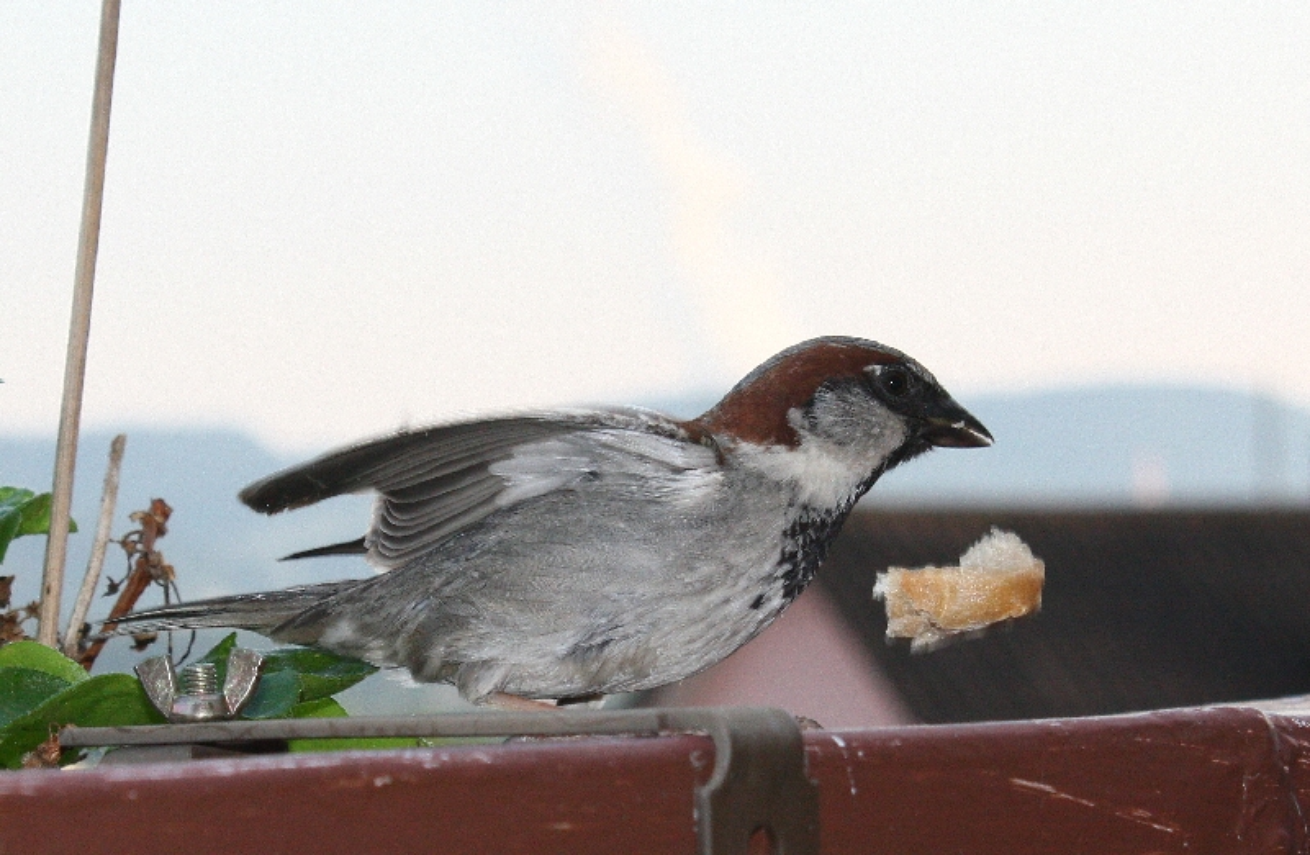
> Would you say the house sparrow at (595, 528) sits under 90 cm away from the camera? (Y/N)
Y.
